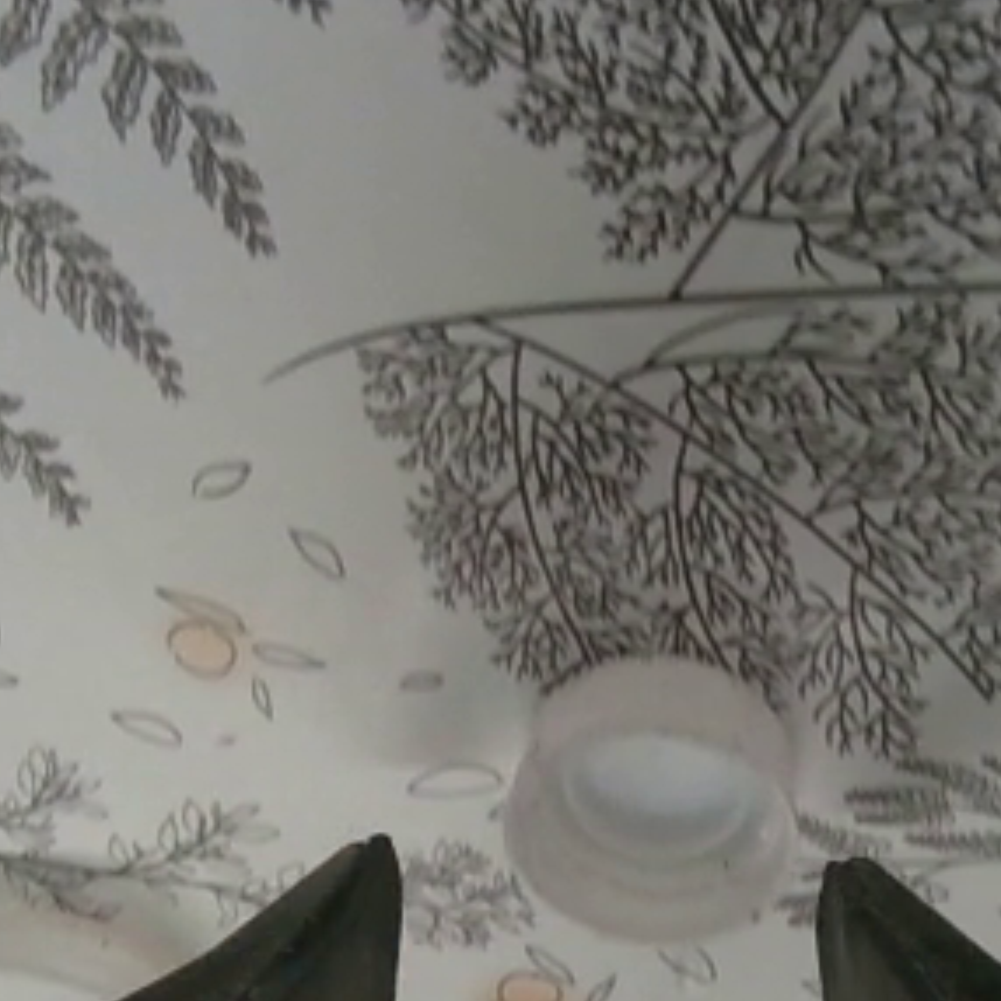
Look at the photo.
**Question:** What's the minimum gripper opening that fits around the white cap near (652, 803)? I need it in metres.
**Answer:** about 0.031 m

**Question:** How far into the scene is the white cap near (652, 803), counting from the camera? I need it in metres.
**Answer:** about 0.148 m

